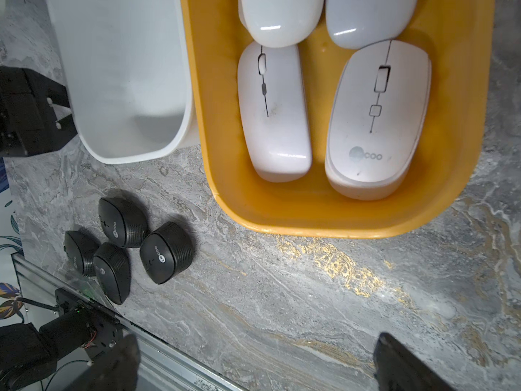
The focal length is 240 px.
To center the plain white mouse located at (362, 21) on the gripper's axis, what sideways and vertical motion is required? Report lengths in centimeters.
right by 6.5 cm / up by 12.0 cm

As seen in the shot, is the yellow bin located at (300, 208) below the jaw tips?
no

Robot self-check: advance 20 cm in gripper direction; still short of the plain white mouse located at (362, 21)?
no

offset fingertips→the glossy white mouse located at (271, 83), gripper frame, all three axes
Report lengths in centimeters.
right by 0.7 cm / up by 8.6 cm / forward by 14.3 cm

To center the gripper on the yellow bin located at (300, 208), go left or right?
right

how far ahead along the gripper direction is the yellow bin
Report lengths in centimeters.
around 11.8 cm

